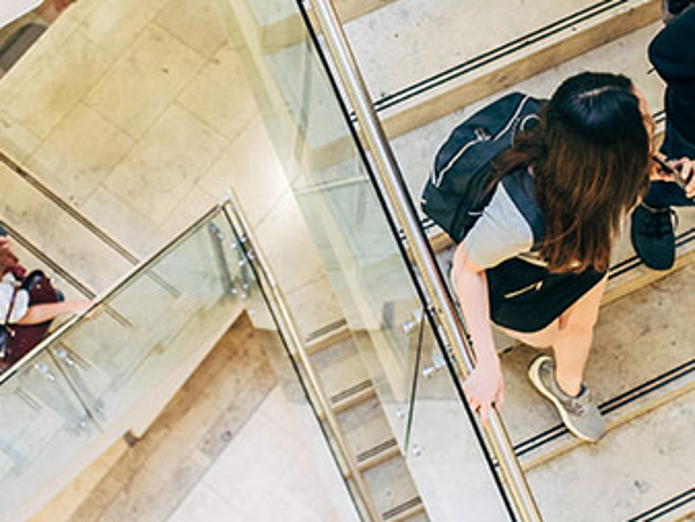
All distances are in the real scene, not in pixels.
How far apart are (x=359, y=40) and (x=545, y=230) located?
1473 millimetres

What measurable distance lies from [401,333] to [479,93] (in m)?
0.85

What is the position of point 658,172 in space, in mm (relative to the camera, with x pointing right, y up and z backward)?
(883, 254, -3573)

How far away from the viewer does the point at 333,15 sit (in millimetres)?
3326

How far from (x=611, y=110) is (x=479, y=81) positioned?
4.69 ft

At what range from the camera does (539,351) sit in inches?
163

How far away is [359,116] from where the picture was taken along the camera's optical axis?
3.37 metres

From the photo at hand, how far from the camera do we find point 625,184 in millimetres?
2844

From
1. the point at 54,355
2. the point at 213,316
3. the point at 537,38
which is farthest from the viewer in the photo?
the point at 213,316

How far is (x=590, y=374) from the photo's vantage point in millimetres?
4196

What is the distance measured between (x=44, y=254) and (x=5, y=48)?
60.4 inches

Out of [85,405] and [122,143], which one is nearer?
[85,405]

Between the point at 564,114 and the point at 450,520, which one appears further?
the point at 450,520

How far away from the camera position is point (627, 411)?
416 centimetres

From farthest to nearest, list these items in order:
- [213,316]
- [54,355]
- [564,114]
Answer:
[213,316], [54,355], [564,114]

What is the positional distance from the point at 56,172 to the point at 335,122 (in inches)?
160

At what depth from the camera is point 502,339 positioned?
4069mm

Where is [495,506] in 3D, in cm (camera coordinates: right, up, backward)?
(44, -73, -382)

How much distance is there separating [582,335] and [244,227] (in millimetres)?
2675

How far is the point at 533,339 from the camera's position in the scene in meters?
3.85

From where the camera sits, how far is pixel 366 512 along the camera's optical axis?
6.44 meters

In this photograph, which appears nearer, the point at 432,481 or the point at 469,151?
the point at 469,151

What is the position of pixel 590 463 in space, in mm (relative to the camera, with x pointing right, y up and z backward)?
(793, -656, -4182)
